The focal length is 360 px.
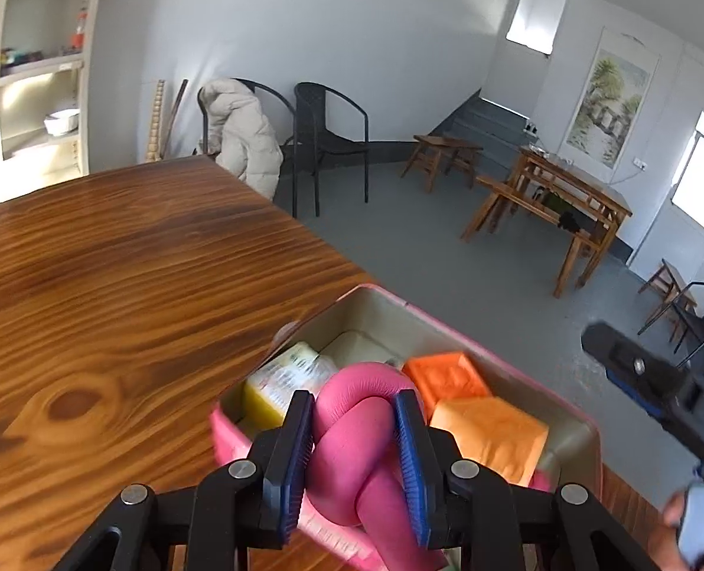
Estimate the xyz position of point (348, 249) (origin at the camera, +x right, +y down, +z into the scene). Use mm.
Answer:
(-20, -194, 1948)

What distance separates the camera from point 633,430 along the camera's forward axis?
4.433ft

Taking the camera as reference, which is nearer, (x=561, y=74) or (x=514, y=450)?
(x=514, y=450)

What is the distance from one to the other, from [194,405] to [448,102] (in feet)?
13.540

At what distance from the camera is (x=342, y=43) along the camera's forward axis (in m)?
2.153

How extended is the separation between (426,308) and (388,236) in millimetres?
648

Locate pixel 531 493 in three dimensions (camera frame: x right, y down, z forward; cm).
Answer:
(4.3, 4.9, 6.8)

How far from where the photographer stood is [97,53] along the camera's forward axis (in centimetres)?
111.4

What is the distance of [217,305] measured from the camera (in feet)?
1.075

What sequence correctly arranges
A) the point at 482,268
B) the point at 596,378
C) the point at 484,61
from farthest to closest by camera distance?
the point at 484,61 > the point at 482,268 > the point at 596,378

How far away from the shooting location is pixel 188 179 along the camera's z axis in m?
0.537

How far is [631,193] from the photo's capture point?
3148mm

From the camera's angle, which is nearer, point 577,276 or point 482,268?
point 482,268

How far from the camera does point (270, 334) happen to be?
0.316 m

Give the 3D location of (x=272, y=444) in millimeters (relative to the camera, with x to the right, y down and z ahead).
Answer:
(-22, 43, 91)

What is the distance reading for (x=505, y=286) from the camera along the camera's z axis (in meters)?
2.097

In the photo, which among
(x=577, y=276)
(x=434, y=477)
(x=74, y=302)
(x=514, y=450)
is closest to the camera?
(x=434, y=477)

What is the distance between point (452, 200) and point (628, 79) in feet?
9.044

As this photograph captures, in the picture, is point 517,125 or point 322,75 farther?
point 517,125

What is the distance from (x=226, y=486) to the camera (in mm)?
69

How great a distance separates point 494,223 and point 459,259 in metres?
0.756

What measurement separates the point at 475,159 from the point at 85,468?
403.1cm

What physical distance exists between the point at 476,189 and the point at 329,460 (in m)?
3.902
